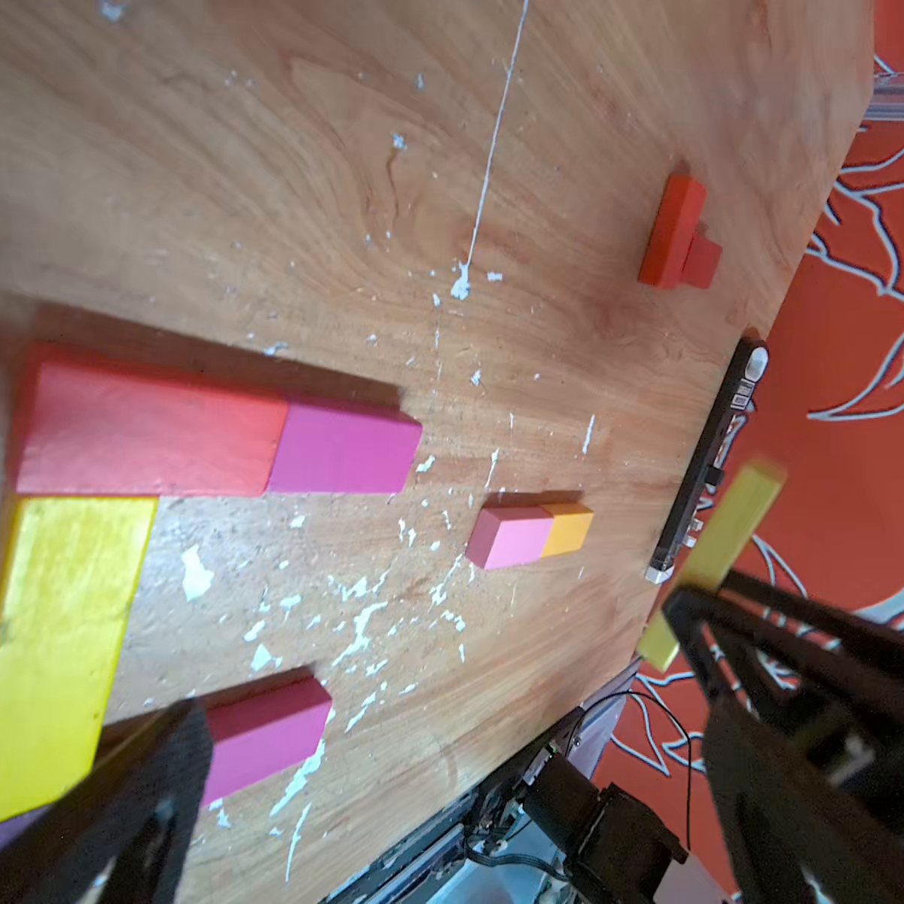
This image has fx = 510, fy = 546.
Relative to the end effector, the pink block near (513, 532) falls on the right.
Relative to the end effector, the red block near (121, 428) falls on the left.
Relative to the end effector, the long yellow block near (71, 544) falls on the left.
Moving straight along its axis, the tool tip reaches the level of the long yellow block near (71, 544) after 1.4in.
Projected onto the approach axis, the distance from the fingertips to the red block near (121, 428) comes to 1.8in.
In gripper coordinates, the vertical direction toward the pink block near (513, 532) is down.
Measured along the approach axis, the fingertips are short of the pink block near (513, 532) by 6.6in.
